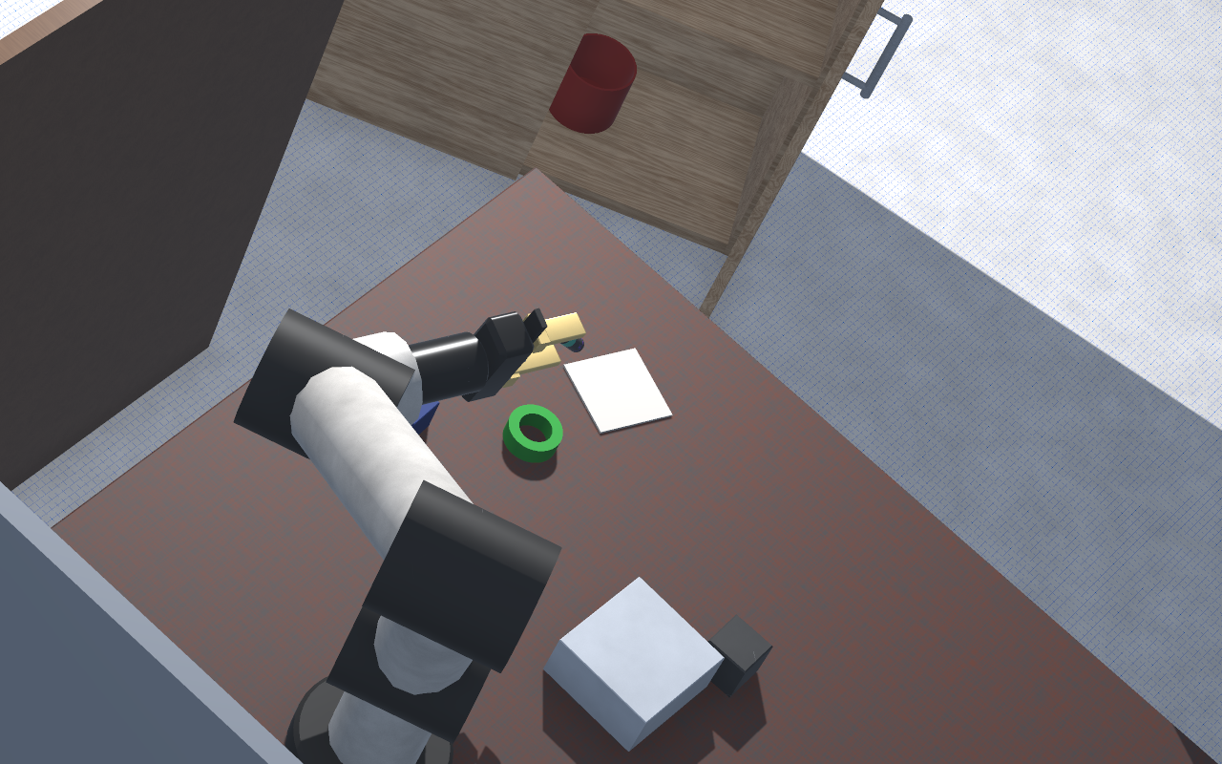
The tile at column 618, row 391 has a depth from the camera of 3.65 metres.
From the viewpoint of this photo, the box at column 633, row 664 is 3.42 metres away.
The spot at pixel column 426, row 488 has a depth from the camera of 2.91 metres.
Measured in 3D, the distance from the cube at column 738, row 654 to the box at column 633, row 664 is 0.11 metres.
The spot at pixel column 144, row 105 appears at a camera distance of 3.63 metres.
